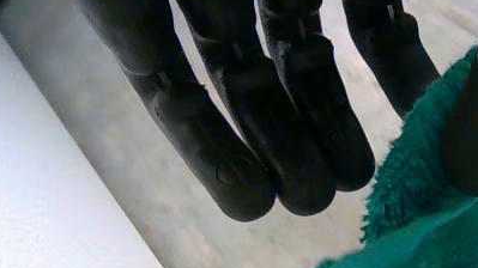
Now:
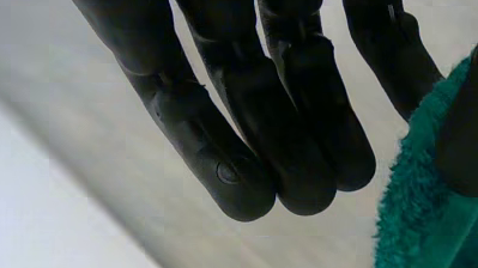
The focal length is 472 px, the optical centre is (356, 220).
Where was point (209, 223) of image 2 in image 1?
out of view
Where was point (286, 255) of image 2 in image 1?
out of view
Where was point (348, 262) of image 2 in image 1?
out of view
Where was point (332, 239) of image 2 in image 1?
out of view
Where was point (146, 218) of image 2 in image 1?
out of view
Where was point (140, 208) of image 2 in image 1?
out of view
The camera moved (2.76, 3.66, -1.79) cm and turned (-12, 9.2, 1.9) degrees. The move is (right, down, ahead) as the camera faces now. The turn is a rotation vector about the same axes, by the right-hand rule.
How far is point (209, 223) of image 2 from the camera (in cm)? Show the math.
Same point in image 1: out of view, so can't triangulate
Estimated depth ≈ 61.3 cm
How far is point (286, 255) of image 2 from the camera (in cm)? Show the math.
Same point in image 1: out of view, so can't triangulate
Estimated depth ≈ 59.7 cm
